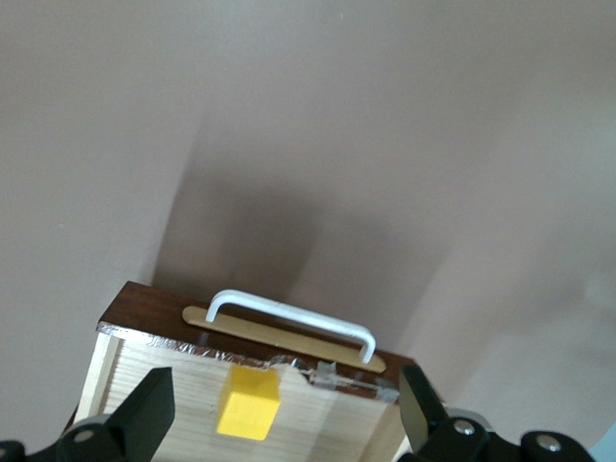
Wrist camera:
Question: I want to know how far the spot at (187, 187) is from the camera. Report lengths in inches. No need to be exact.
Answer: 17

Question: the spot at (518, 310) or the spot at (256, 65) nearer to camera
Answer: spot at (256, 65)

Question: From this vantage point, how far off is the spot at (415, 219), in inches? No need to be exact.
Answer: 19

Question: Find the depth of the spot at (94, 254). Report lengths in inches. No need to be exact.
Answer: 18

